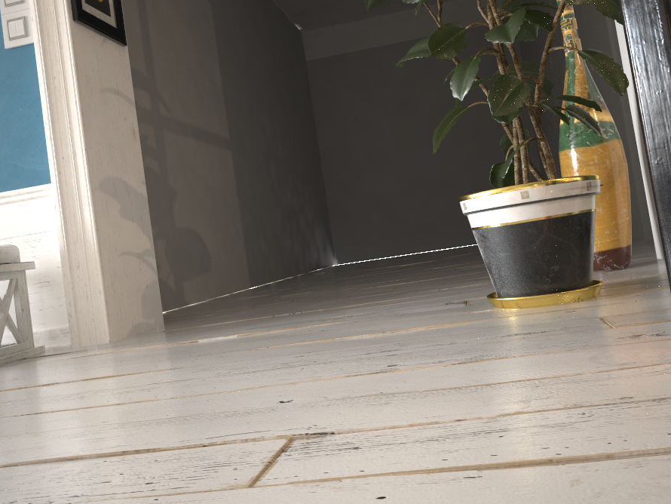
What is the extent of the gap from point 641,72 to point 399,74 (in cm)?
725

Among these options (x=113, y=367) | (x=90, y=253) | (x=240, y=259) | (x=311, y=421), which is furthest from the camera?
(x=240, y=259)

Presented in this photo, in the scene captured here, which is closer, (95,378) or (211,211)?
(95,378)

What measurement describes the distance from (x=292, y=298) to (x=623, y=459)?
2.76 meters

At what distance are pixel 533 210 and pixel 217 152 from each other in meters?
3.65

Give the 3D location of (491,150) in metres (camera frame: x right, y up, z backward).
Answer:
(1.89, 1.23, -7.95)

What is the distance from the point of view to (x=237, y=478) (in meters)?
0.69

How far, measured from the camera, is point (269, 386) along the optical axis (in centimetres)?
114

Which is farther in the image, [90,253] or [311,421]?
[90,253]

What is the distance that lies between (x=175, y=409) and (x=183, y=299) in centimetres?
303

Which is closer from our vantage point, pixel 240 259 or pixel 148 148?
pixel 148 148

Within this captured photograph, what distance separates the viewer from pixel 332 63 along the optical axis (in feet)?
27.3

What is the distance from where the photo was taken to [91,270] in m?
2.41

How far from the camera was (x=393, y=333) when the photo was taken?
5.15ft

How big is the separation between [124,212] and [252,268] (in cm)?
273

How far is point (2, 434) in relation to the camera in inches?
42.7

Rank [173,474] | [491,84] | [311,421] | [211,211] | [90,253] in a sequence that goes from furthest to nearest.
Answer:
[491,84], [211,211], [90,253], [311,421], [173,474]

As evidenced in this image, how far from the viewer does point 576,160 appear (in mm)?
2176

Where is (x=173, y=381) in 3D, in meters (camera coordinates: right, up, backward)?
(-0.32, -0.26, -1.36)

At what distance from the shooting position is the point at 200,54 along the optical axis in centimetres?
484

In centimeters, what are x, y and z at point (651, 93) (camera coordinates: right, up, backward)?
(56, 28, -114)

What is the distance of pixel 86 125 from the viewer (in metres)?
2.42

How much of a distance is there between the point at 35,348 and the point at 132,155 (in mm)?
833
